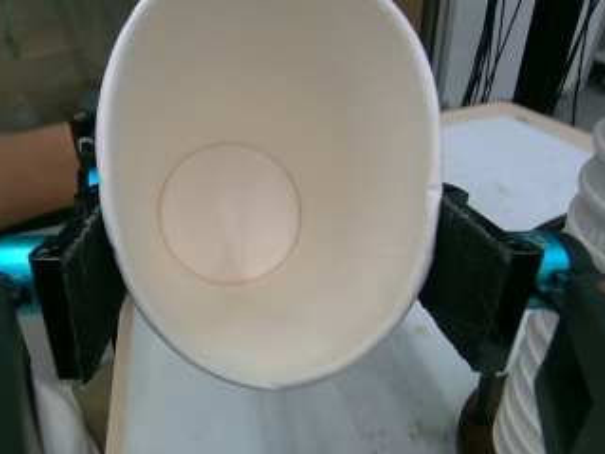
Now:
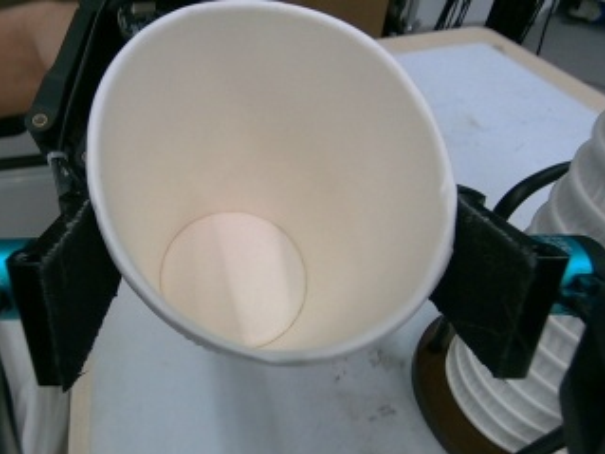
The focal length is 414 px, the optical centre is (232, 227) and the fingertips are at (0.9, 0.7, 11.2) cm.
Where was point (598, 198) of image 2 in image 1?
[593, 237]
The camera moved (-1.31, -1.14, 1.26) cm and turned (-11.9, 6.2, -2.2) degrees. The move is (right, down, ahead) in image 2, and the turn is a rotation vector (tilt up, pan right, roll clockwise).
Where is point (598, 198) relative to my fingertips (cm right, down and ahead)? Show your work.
In image 1: (593, 237)
Lens distortion: small
With the camera's turn undone = (593, 237) rotated by (11.9, -6.2, 2.2) degrees = (526, 165)
Disparity in x = 526 − 598 = -72 px
Pixels from centre = 526 − 232 = 294 px
Depth = (focal length × move right − pixels from centre × move ahead) / disparity = (414 × (-1.31) − 294 × 1.26) / (-72) = (-542.34 − 370.44) / (-72) = -912.78 / (-72) = 12.7 cm
Right of the camera ≈ 11.4 cm
Down from the camera ≈ -0.9 cm
Offset = (right, down, depth) − fingertips = (11.4, -0.9, 12.7) − (0.9, 0.7, 11.2) = (10.5, -1.6, 1.5) cm
Between the fingers? no
